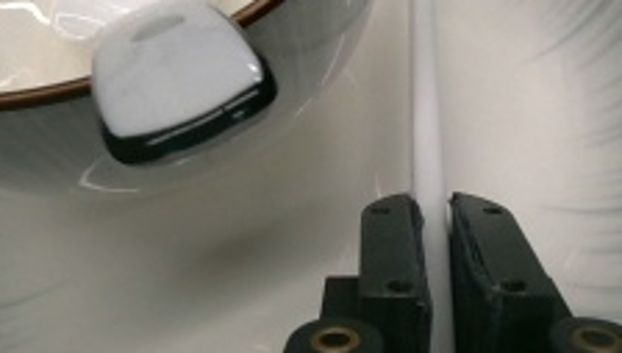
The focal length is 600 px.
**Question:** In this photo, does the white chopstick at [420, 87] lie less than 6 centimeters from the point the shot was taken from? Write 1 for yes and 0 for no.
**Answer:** 0

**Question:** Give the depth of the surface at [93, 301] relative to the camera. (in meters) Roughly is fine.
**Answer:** 0.14 meters.

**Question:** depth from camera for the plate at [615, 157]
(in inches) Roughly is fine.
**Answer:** 5 inches.

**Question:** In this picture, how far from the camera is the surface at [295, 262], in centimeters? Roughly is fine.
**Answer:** 14 centimeters.

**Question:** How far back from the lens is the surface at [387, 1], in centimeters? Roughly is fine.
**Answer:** 17 centimeters.

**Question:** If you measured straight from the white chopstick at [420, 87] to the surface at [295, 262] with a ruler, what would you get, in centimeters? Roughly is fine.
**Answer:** 5 centimeters.

